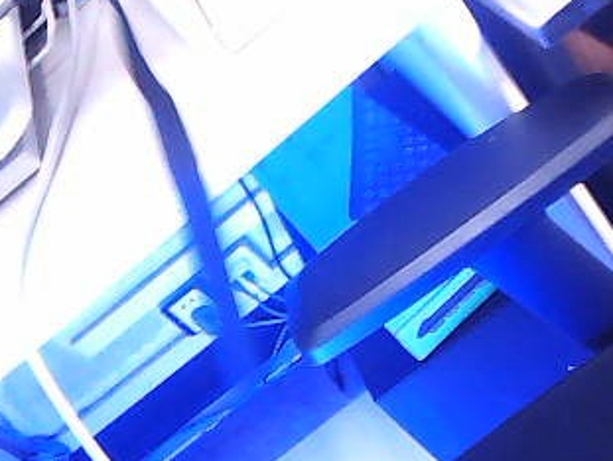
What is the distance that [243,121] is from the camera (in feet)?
1.967

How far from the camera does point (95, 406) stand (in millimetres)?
1426

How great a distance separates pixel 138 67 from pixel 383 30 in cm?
23.8

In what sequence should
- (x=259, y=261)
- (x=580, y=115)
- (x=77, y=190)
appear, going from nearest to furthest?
(x=580, y=115) < (x=77, y=190) < (x=259, y=261)

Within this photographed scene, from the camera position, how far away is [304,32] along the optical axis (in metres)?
0.624

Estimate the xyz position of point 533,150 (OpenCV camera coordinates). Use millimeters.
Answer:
(140, -50, 557)

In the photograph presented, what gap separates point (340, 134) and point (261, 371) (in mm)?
582

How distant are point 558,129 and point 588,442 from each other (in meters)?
0.207

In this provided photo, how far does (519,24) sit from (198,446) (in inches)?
44.62

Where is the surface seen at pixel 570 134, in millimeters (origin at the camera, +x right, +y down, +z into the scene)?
(162, -59, 552)

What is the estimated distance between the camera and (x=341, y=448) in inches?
53.98

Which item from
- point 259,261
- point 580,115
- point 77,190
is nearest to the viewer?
point 580,115

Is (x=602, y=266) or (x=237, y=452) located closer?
(x=602, y=266)

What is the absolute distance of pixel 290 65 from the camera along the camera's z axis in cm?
60.7

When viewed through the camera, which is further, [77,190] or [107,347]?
[107,347]

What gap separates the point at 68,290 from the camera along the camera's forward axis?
59.6cm

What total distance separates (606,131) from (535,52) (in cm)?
7.1

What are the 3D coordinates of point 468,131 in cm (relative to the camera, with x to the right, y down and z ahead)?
(14.3, -8.8, 79.4)

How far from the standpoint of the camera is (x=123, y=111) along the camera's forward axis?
0.714 metres

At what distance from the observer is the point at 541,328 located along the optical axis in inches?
29.40

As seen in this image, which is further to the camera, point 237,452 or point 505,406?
point 237,452

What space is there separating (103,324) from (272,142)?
83.7 cm

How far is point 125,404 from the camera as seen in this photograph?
56.82 inches
